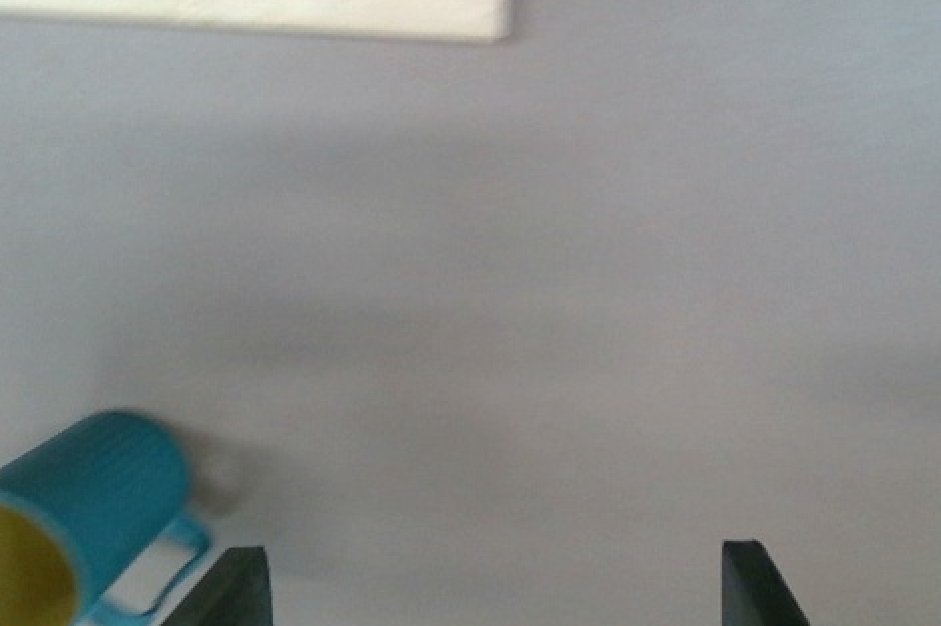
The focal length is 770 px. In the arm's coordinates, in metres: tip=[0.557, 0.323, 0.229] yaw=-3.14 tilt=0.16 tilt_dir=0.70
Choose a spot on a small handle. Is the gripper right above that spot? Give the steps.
Small handle: at (126, 623)
Where the gripper would land: (579, 297)
Offset right in the image ≈ -0.234 m
Offset up in the image ≈ -0.168 m
Image right, in the arm's axes = (cos(yaw), sin(yaw)) = (cos(-3.14), sin(-3.14)) = (-1.000, -0.002)
Image up, in the arm's axes = (-sin(yaw), cos(yaw)) = (0.002, -1.000)
Move = offset right × image right + offset up × image up = -0.234 × (-1.000, -0.002) + (-0.168) × (0.002, -1.000) = (0.234, 0.168) m
New position = tip + move = (0.557, 0.323) + (0.234, 0.168) = (0.791, 0.491) m
Distance to move = √(0.234² + 0.168²) = 0.288 m
Lined up (within 0.02 m)? 0.288 ≥ 0.02, so no
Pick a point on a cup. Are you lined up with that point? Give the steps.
Cup: at (18, 557)
Where the gripper would land: (579, 297)
Offset right in the image ≈ -0.266 m
Offset up in the image ≈ -0.117 m
Image right, in the arm's axes = (cos(yaw), sin(yaw)) = (cos(-3.14), sin(-3.14)) = (-1.000, -0.002)
Image up, in the arm's axes = (-sin(yaw), cos(yaw)) = (0.002, -1.000)
Move = offset right × image right + offset up × image up = -0.266 × (-1.000, -0.002) + (-0.117) × (0.002, -1.000) = (0.266, 0.118) m
New position = tip + move = (0.557, 0.323) + (0.266, 0.118) = (0.823, 0.441) m
Distance to move = √(0.266² + 0.118²) = 0.291 m
Lined up (within 0.02 m)? 0.291 ≥ 0.02, so no
